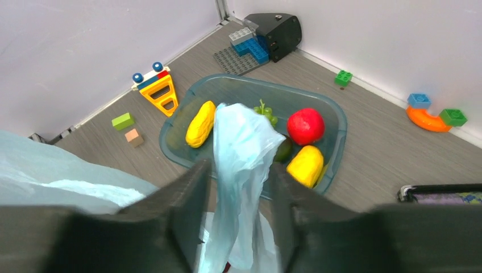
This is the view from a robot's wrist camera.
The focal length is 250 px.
If you trim the photo inward from its right edge, which gets cut off first, the yellow fruit seen at x=199, y=128 or the red fruit seen at x=305, y=126?
the red fruit
If x runs from the photo's left edge rightward, is the yellow fruit seen at x=199, y=128's x minus the red fruit seen at x=305, y=126's x positive?
no
